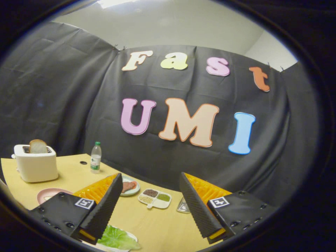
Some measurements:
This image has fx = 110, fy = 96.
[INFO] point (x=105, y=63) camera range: 92cm
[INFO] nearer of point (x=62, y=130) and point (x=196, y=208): point (x=196, y=208)
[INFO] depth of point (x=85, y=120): 86cm
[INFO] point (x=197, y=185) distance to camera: 11cm
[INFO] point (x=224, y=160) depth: 62cm
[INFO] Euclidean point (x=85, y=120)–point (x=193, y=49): 122cm
